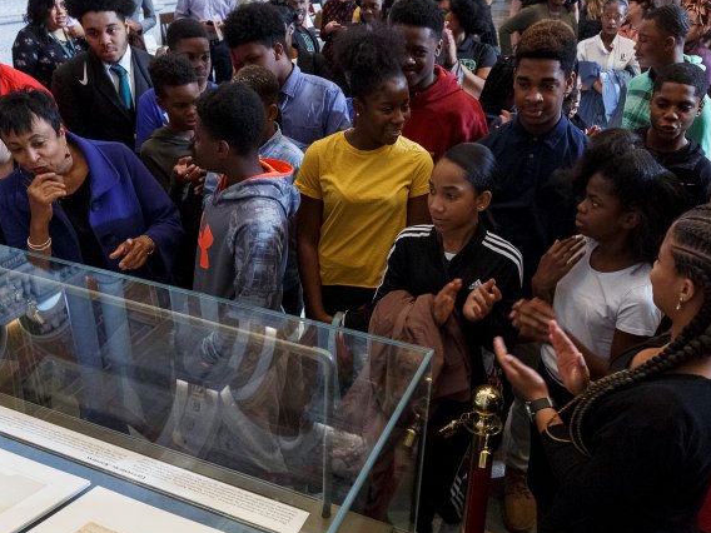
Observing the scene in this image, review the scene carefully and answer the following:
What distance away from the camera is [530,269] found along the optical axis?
2397 mm

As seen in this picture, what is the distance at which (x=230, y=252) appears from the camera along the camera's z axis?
2.06 meters

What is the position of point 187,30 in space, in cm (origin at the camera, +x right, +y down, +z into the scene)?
(-79, -110, 299)

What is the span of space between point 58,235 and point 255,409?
1188 millimetres

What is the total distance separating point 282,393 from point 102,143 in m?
1.35

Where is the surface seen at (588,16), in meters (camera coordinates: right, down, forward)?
(2.10, -2.24, 5.69)

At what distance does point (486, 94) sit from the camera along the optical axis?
3855 mm

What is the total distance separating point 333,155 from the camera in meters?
2.32

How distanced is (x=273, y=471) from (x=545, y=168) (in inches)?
61.3

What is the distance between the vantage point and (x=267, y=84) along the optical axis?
254 cm

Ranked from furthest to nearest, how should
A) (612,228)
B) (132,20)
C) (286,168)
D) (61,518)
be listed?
1. (132,20)
2. (286,168)
3. (612,228)
4. (61,518)

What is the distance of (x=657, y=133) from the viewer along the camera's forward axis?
7.70 feet

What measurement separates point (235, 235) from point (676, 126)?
5.36 feet

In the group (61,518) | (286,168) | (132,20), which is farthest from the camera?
(132,20)

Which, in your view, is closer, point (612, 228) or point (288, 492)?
point (288, 492)

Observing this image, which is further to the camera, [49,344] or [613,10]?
[613,10]

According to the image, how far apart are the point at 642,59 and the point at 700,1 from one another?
5.28 m

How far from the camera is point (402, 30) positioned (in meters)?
2.83

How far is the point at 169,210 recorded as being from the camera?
8.21 feet

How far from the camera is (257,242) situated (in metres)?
1.99

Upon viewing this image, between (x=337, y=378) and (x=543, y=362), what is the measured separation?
0.85 metres

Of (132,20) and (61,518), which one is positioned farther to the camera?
(132,20)

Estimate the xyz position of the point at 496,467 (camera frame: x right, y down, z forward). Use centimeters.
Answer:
(66, 94, 289)
